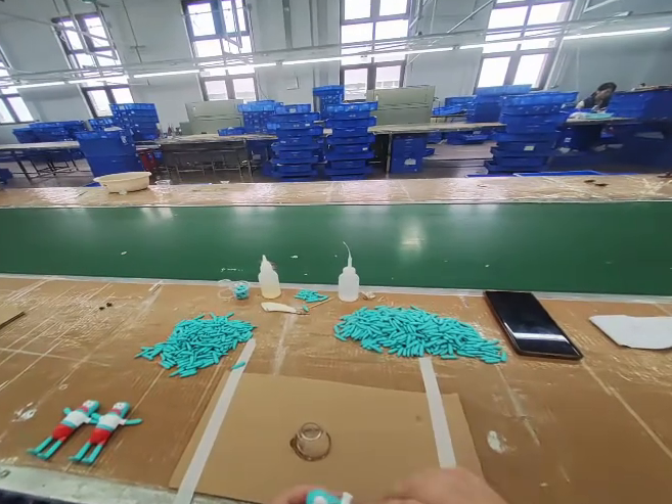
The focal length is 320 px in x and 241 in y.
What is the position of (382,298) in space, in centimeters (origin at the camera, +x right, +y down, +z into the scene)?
(8.0, 11.1, 59.5)

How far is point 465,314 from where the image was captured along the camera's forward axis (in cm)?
56.2

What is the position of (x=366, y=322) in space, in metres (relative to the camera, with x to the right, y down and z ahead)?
(0.045, 0.146, 0.518)

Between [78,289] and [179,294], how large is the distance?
24.8cm

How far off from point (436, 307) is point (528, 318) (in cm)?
13.2

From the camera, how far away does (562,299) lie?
2.015 feet

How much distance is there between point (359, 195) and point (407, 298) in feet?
2.478

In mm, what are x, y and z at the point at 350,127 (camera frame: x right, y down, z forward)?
(147, -1815, 3547)

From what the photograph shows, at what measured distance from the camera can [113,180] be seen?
1.475 metres

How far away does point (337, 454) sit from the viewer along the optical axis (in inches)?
13.26

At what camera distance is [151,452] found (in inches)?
12.91

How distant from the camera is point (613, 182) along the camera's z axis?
1342mm

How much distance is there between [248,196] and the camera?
1286 millimetres

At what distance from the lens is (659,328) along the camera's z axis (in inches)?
21.45

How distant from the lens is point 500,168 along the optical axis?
4.264 m
